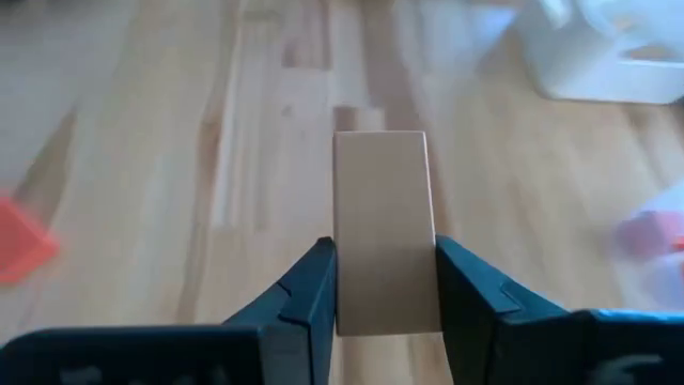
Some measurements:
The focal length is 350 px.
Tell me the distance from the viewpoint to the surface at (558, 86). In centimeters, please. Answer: 35.0 centimeters, roughly.
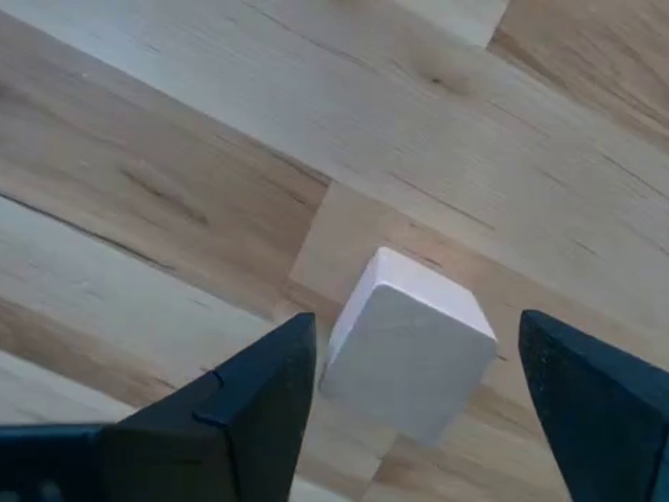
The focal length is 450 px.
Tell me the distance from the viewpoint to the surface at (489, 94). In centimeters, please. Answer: 11.0 centimeters, roughly.
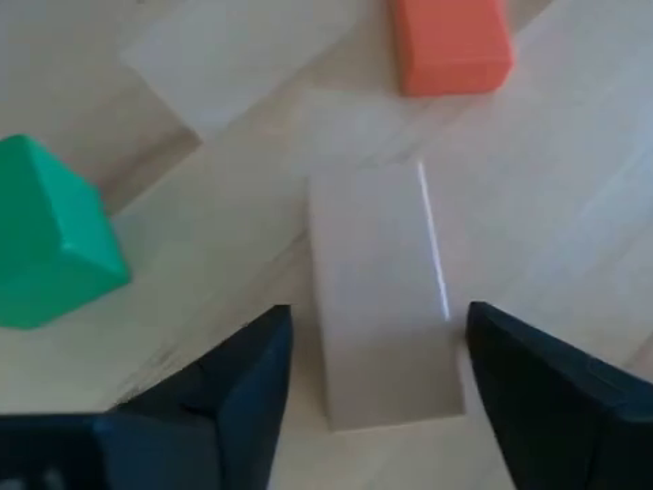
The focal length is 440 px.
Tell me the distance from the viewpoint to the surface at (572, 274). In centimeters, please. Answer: 11.5 centimeters, roughly.
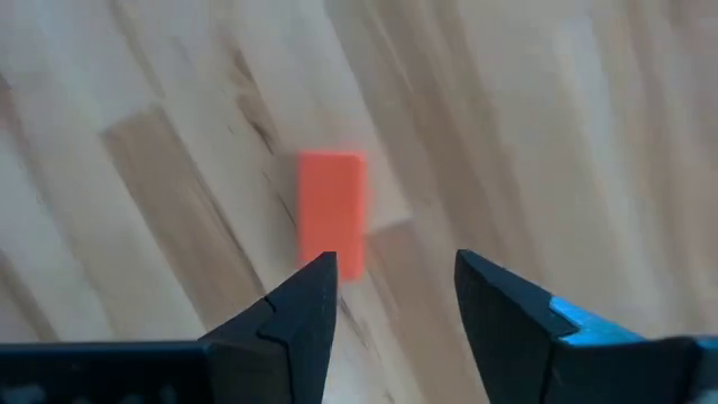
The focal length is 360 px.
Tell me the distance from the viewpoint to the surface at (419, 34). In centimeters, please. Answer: 16.6 centimeters, roughly.
